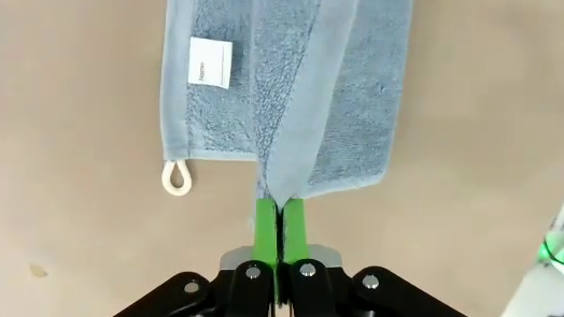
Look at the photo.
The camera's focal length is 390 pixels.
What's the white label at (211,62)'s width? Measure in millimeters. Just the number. 29
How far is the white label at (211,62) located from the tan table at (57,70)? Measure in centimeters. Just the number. 11.9
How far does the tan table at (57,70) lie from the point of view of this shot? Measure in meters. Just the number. 0.256
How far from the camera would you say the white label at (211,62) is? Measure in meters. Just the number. 0.257
